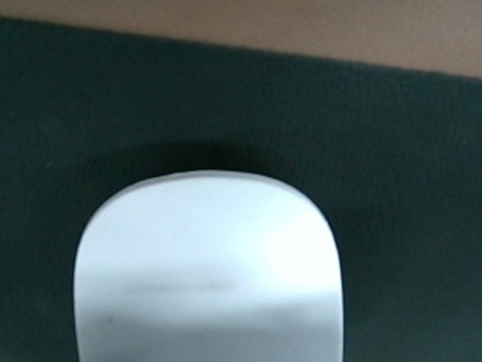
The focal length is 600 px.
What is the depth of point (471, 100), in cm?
14.4
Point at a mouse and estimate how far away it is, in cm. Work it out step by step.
Location: (208, 285)
Edge pixels: (79, 348), (342, 336)
Apparent size = √((342 − 79)² + (348 − 336)²) = 263 px
Physical size ≈ 6.0 cm
Distance from the camera = focal length × physical size ÷ apparent size = 600 × 6.0 ÷ 263 = 13.7 cm
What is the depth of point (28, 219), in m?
0.15
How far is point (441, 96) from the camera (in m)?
0.14
